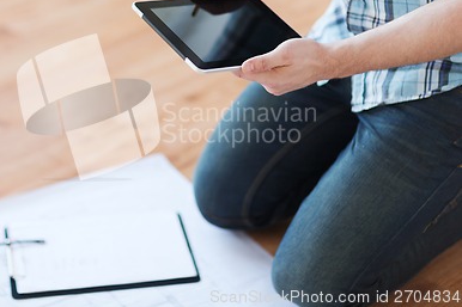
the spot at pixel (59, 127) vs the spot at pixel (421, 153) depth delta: 46 cm
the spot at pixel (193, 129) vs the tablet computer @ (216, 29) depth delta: 49 cm
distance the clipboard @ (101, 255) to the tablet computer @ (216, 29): 43 cm
